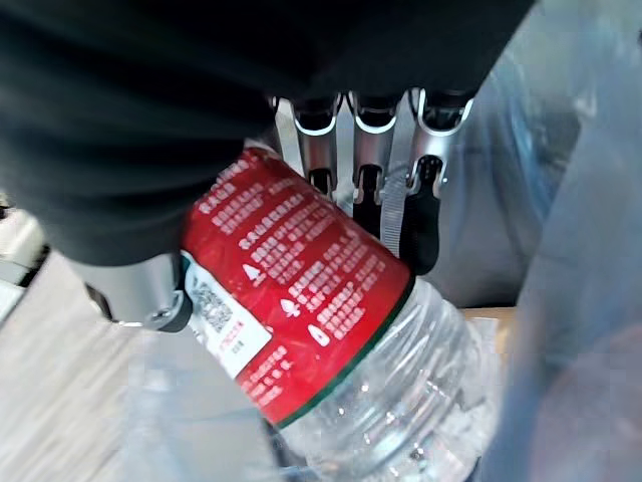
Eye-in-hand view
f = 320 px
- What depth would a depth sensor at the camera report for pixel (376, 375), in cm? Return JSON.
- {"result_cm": 7.5}
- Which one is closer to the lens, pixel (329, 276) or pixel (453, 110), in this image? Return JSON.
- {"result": "pixel (329, 276)"}
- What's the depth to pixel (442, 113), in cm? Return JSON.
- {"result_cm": 11.5}
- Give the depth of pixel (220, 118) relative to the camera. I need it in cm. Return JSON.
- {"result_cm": 5.8}
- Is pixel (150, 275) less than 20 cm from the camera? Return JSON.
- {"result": true}
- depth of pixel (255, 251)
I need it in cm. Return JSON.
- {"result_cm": 7.8}
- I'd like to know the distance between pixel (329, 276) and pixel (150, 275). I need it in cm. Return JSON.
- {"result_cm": 4.5}
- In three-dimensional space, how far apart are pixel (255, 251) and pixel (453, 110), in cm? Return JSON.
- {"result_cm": 9.2}
